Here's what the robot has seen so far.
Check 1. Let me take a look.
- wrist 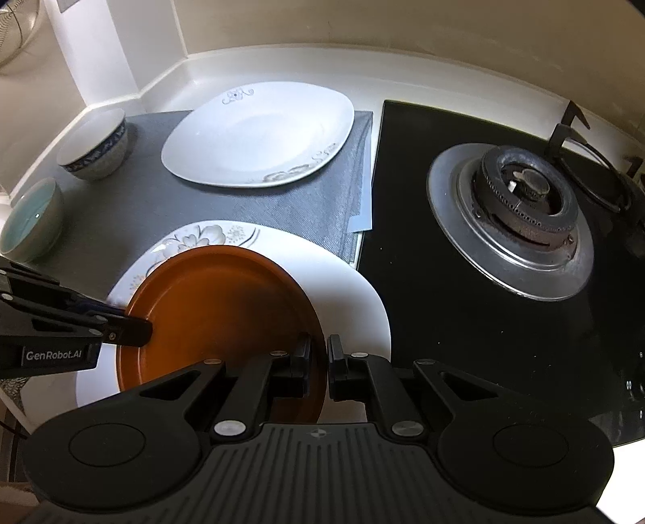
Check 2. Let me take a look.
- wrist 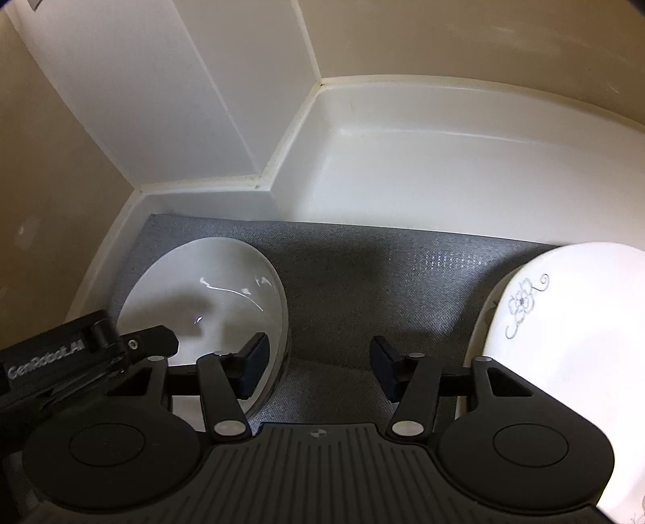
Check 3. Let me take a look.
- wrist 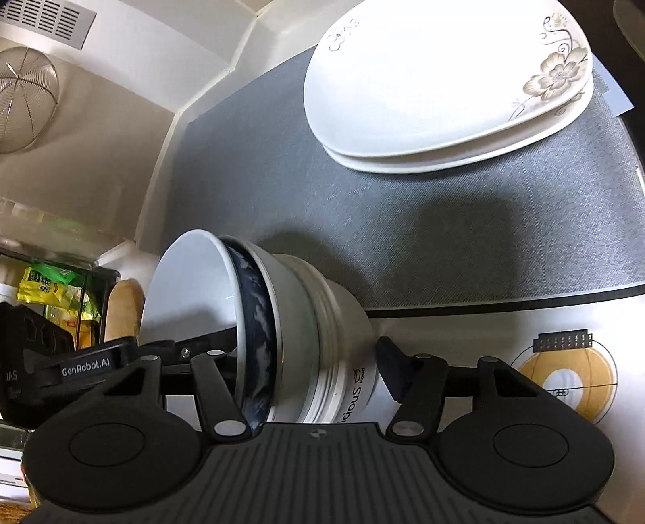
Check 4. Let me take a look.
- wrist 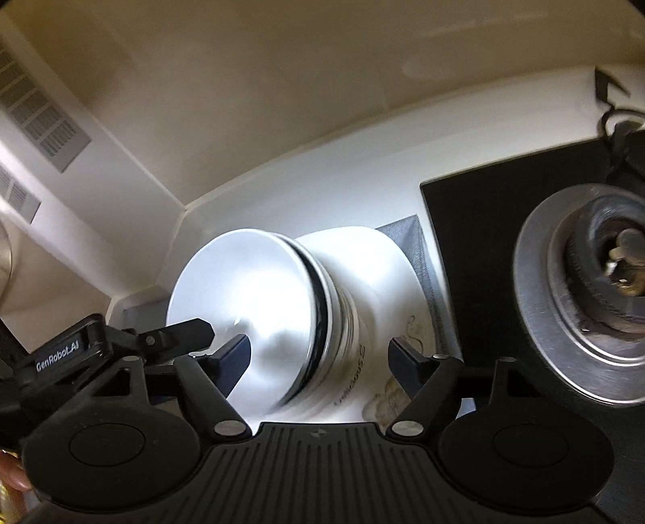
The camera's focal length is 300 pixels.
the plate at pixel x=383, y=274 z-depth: 24.6 centimetres.
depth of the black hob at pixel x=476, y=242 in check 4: 24.8 centimetres.
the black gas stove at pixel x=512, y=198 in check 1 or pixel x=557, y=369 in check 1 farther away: The black gas stove at pixel x=512, y=198 in check 1.
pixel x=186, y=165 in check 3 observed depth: 40.1 centimetres.
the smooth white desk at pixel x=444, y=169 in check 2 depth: 24.4 centimetres.
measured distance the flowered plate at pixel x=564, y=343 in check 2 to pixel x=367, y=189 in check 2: 20.0 centimetres.
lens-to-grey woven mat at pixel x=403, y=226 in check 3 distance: 18.2 centimetres.
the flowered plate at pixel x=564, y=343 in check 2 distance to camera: 13.2 centimetres.
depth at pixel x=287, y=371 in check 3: 10.8 centimetres.
